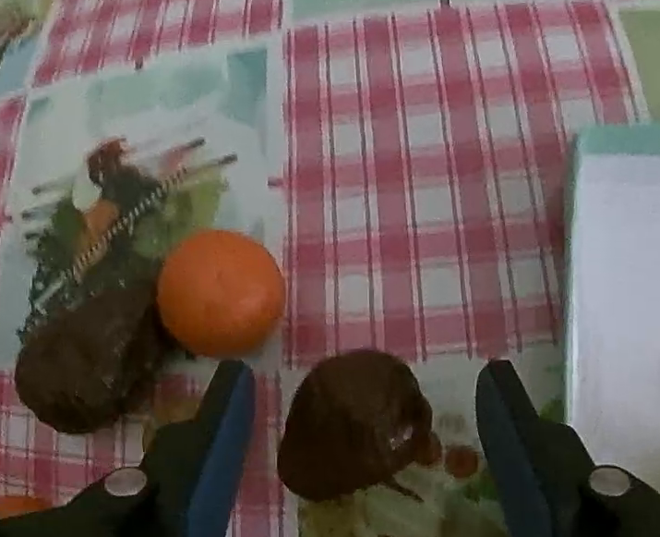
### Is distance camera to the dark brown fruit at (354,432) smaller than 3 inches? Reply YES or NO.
NO

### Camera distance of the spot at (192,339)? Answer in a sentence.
The z-distance from the camera to the spot at (192,339) is 5.9 inches.

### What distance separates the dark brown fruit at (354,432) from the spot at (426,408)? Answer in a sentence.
The vector from the dark brown fruit at (354,432) to the spot at (426,408) has a length of 0.7 inches.

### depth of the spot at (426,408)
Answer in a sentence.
Looking through the camera, the spot at (426,408) is about 5.2 inches away.

